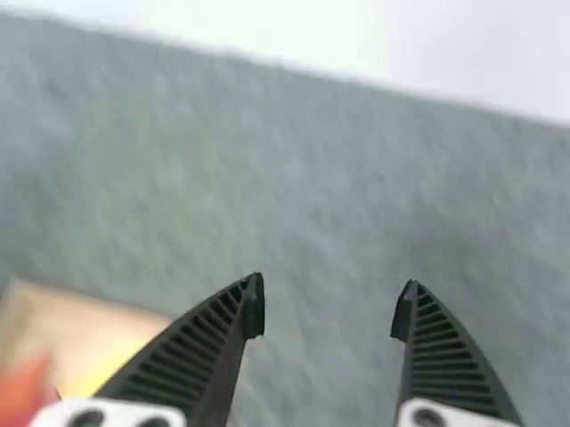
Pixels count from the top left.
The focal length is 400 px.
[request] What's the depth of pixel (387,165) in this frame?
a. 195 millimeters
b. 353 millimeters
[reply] b
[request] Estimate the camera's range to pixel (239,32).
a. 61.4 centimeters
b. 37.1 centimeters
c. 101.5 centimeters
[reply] b
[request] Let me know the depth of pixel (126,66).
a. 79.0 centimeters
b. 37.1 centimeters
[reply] b
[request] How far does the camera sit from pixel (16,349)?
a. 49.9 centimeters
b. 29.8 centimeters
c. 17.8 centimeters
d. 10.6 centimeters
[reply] b
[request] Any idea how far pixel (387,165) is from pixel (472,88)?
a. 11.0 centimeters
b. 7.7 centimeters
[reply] a
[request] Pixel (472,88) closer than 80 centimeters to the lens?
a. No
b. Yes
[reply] b
